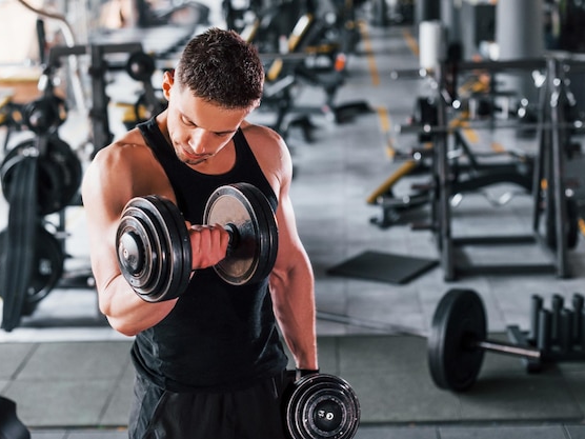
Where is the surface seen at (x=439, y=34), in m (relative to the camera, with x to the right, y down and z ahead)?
(1.31, -1.65, 8.33)

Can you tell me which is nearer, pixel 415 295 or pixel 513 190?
pixel 415 295

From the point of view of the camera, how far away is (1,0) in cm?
500

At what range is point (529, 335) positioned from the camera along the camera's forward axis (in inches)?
153

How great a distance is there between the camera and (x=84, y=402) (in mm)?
3538

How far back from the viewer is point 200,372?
175 centimetres

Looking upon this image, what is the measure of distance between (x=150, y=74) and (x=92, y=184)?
9.80ft

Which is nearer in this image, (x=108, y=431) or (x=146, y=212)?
(x=146, y=212)

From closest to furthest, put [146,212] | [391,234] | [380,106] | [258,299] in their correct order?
[146,212], [258,299], [391,234], [380,106]

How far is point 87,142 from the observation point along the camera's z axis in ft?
15.0

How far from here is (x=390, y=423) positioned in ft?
10.8

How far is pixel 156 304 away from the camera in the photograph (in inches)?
60.7

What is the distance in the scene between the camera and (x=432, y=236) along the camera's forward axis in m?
5.52

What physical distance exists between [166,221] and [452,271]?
3.50 meters

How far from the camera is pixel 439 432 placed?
3.21m

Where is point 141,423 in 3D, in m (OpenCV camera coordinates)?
(-0.29, 0.39, 1.80)

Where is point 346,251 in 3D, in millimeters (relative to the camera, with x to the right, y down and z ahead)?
(310, 181, 5360)

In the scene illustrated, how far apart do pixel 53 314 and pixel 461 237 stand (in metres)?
2.34

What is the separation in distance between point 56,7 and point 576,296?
792 cm

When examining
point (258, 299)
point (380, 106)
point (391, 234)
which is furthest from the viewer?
point (380, 106)

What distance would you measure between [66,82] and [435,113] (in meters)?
5.31

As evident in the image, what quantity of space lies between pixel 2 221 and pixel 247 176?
4.80 m

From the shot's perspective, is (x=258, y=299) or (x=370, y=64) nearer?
(x=258, y=299)
